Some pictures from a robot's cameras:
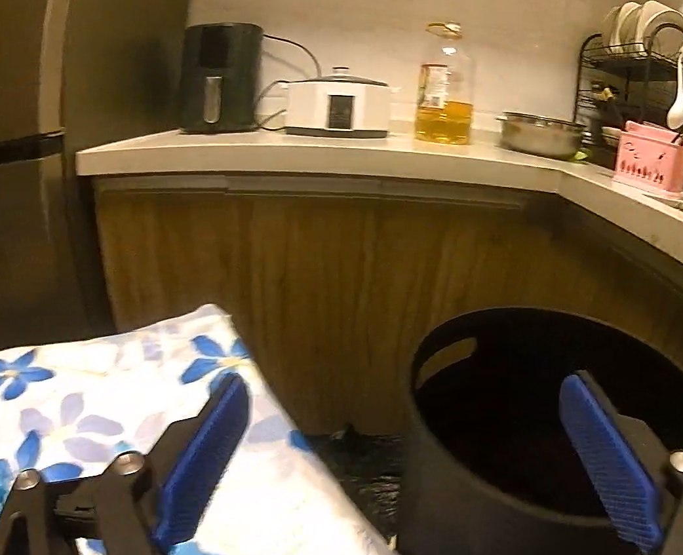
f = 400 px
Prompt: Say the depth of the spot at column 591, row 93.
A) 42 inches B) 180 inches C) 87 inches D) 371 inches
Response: A

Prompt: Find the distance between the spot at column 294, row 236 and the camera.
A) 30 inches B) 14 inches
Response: A

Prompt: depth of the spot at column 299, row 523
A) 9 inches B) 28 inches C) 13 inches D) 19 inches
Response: A

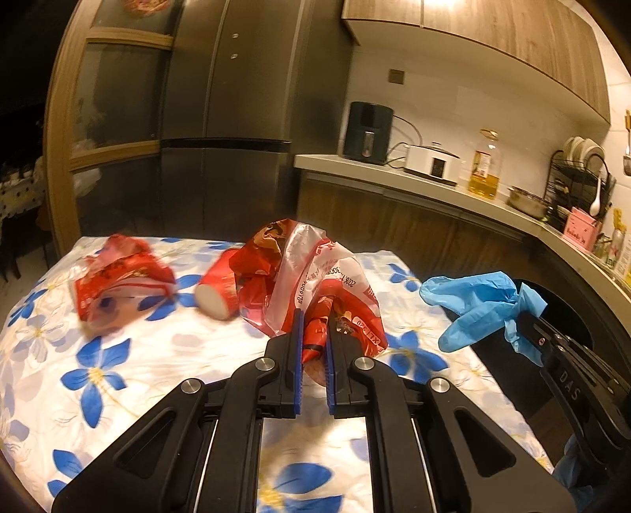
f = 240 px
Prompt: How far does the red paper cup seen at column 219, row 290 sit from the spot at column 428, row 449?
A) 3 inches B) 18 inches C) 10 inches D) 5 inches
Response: C

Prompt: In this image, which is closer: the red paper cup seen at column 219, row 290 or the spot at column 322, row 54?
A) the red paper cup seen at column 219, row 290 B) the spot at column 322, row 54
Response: A

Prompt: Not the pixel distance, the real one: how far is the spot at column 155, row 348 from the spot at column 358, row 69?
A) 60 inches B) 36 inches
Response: A

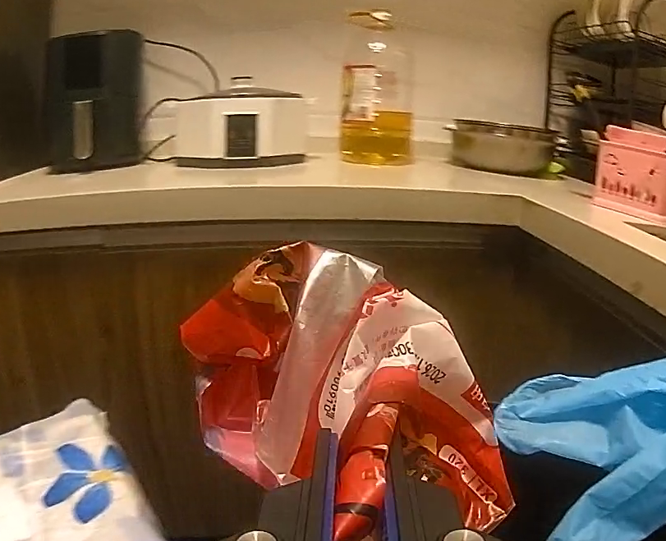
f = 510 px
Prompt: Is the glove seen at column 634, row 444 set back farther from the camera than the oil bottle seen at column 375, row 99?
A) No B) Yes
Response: A

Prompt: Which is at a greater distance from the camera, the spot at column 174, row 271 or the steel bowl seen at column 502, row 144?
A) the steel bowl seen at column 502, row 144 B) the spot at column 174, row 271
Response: A

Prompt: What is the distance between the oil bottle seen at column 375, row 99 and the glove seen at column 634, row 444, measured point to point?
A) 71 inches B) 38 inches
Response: B

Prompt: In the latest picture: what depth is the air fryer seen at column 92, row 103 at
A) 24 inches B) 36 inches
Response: B

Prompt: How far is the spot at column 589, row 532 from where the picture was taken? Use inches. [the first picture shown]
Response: 5 inches

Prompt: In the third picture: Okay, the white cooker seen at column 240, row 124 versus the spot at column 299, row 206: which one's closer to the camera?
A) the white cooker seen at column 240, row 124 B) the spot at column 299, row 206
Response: B

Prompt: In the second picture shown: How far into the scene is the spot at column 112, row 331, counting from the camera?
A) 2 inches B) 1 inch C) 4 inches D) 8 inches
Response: D

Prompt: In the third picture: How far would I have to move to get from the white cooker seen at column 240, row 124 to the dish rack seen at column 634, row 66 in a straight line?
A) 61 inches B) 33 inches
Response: B

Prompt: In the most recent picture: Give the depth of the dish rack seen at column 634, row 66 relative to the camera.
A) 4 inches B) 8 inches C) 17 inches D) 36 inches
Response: D

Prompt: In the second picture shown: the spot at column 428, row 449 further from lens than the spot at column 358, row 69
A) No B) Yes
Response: A

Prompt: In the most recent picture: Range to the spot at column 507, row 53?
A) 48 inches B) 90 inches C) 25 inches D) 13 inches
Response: A

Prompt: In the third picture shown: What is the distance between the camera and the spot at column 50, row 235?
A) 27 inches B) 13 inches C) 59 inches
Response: A

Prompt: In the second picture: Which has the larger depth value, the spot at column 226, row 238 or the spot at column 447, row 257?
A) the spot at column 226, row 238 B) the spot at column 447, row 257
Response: A

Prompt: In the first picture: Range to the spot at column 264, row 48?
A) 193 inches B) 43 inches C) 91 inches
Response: B

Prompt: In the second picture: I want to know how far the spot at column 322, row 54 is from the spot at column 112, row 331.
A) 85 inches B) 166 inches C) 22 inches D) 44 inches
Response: D

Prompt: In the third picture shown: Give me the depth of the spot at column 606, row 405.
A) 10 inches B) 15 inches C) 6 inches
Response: C

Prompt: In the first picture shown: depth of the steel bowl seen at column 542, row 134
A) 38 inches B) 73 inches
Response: A

